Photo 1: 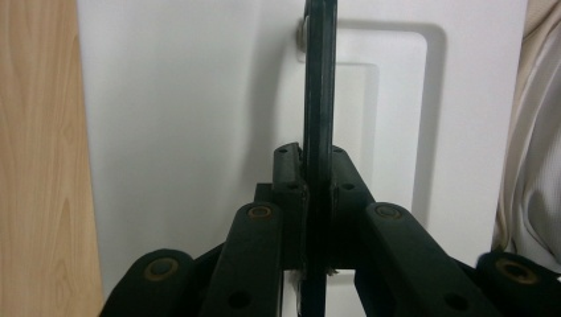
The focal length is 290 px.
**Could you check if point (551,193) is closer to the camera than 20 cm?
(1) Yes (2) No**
(2) No

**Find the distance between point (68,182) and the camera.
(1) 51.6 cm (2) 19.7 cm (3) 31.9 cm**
(3) 31.9 cm

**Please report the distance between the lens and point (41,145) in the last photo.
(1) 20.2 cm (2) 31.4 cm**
(2) 31.4 cm

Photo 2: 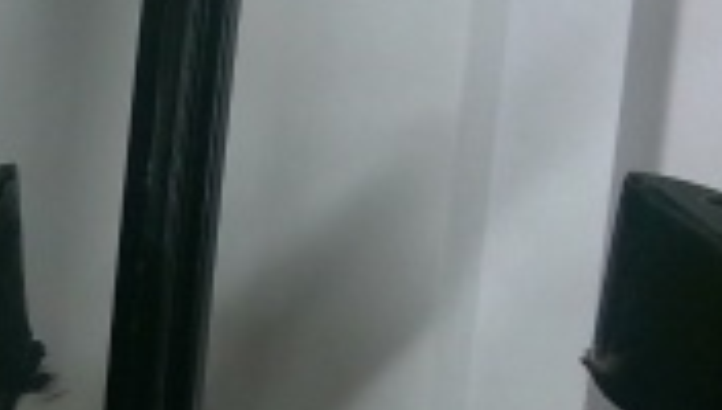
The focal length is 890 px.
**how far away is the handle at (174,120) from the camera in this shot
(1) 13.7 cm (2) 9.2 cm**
(2) 9.2 cm

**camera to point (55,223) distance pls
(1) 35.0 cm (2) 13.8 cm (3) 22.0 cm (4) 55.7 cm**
(2) 13.8 cm

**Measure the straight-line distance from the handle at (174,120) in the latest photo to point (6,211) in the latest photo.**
2.1 cm

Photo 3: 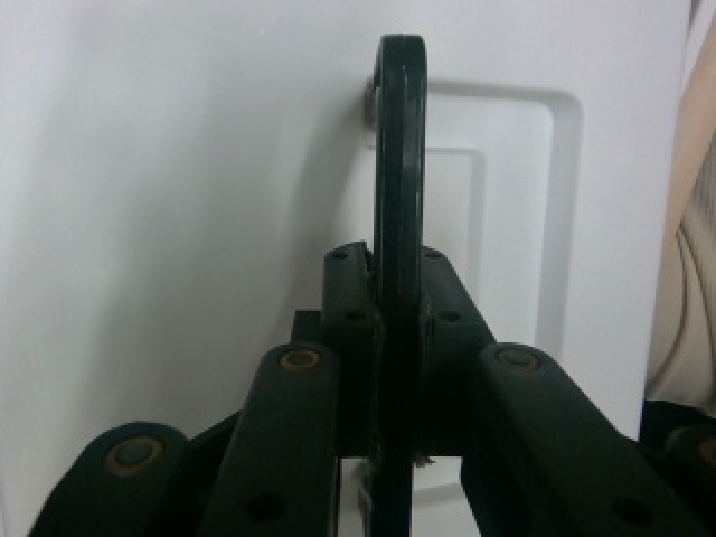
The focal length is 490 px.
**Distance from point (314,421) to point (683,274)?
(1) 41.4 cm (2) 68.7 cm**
(1) 41.4 cm

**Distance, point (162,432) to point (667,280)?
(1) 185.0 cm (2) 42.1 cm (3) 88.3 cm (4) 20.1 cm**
(2) 42.1 cm

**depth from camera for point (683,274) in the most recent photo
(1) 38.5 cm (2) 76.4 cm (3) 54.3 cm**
(1) 38.5 cm

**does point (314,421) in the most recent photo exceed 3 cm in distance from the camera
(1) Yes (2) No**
(1) Yes

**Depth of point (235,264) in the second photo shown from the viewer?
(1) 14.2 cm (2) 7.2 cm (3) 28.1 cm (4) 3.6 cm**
(1) 14.2 cm

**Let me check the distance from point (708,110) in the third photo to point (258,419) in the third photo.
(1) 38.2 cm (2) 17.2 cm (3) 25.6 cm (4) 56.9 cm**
(1) 38.2 cm

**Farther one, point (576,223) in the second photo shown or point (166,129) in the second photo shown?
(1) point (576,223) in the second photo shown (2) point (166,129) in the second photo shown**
(1) point (576,223) in the second photo shown

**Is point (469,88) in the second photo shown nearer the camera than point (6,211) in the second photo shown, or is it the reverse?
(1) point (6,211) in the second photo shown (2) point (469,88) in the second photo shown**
(1) point (6,211) in the second photo shown

